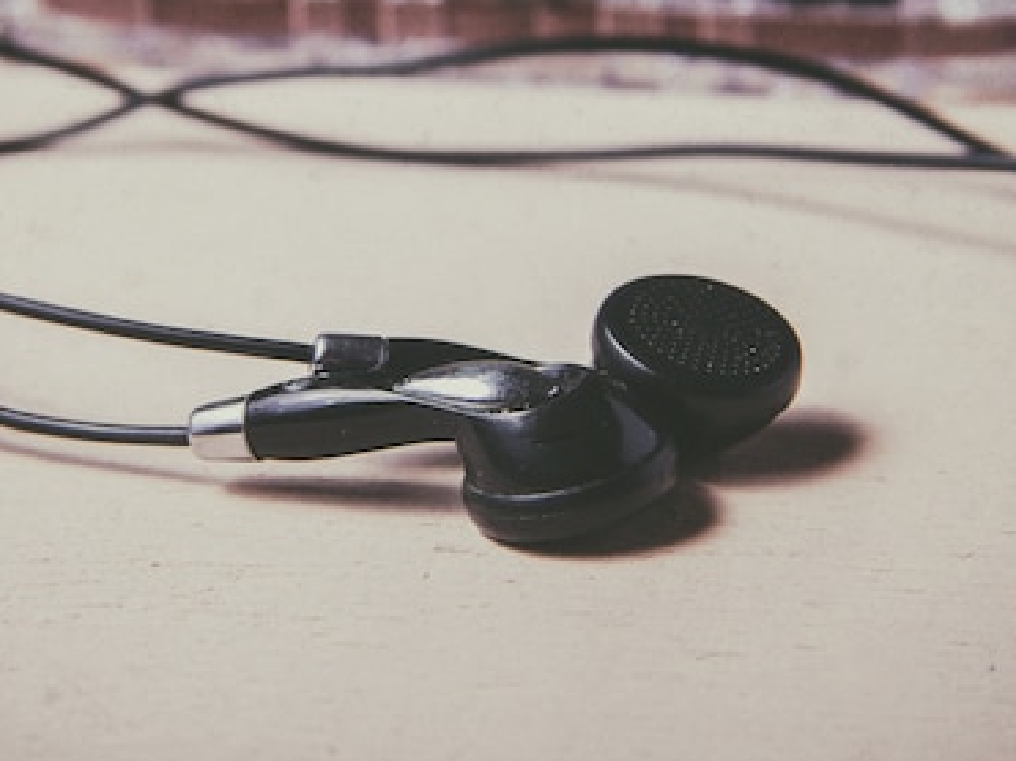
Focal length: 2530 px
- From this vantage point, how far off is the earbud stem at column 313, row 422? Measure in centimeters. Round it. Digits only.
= 16
